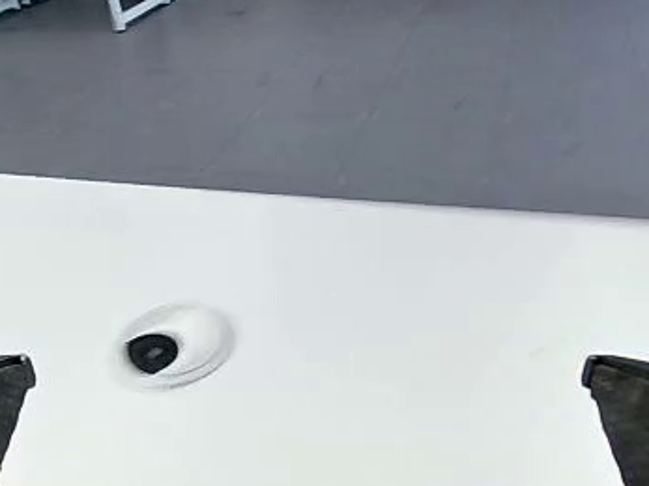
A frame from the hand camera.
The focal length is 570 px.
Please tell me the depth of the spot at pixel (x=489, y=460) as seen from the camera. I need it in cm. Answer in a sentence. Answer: The z-distance from the camera to the spot at pixel (x=489, y=460) is 25.9 cm.
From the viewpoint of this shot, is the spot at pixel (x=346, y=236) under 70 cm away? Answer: Yes
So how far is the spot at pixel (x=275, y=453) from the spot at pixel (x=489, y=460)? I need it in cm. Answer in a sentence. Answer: Taking depth into account, the spot at pixel (x=275, y=453) and the spot at pixel (x=489, y=460) are 10.4 cm apart.
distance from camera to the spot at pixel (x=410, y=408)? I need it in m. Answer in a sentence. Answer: The camera sees the spot at pixel (x=410, y=408) at a depth of 0.288 m.
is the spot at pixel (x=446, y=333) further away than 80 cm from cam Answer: No
